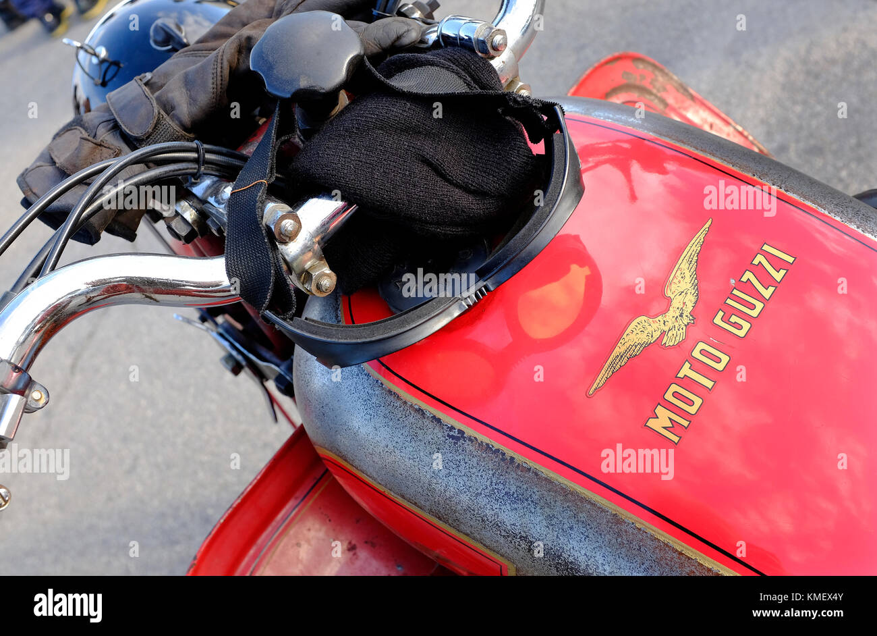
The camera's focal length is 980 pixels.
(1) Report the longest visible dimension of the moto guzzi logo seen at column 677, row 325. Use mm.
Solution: 133
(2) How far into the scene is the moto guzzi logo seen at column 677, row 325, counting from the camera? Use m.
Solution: 0.597
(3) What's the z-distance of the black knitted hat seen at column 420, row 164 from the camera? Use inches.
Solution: 22.5
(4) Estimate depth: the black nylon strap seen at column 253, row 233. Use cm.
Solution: 53.3
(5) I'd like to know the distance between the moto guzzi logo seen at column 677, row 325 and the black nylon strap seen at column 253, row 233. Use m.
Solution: 0.260
